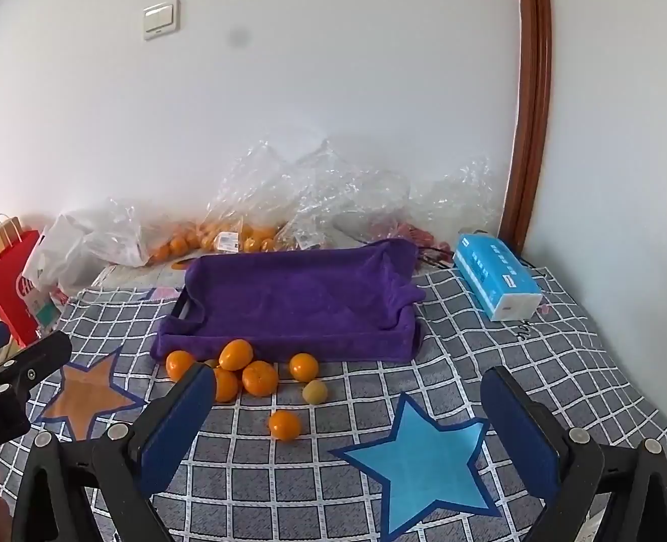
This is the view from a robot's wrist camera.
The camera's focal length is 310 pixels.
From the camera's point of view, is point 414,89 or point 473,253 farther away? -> point 414,89
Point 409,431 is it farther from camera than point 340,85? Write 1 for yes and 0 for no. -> 0
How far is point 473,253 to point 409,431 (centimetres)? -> 29.9 centimetres
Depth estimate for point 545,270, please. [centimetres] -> 54.2 centimetres
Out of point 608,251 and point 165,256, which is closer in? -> point 608,251
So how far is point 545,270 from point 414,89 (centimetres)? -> 46.3 centimetres
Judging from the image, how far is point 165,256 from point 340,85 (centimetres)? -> 49.3 centimetres
